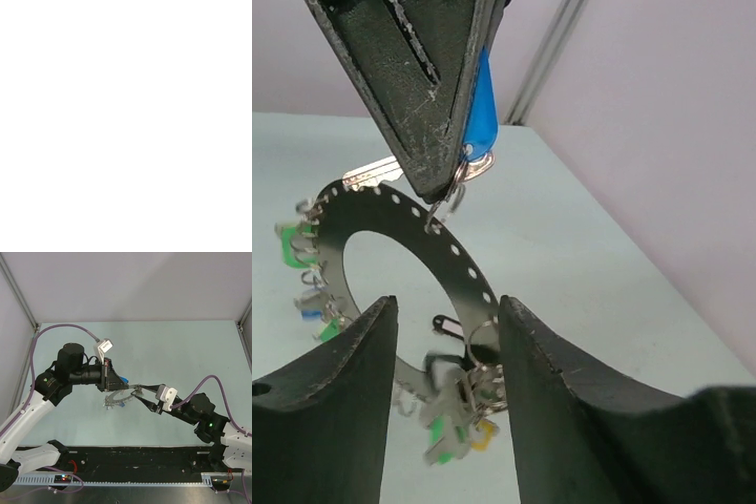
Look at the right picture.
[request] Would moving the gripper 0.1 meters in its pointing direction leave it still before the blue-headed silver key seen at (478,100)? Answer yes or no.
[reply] No
